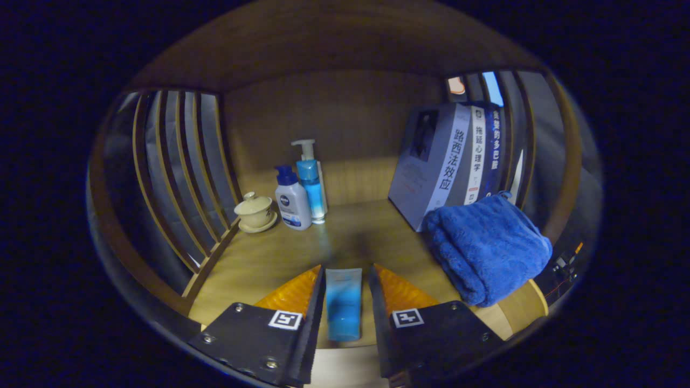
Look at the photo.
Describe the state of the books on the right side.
The books are standing upright with their spines showing.
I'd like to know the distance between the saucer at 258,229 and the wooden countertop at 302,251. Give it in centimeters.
~11 centimetres
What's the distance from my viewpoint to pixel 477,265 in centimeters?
~14 centimetres
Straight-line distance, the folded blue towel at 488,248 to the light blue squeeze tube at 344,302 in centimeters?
~17 centimetres
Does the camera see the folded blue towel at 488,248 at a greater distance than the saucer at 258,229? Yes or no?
no
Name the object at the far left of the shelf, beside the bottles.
a lidded tea cup
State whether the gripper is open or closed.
open
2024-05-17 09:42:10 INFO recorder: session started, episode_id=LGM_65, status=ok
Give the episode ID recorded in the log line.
LGM_65
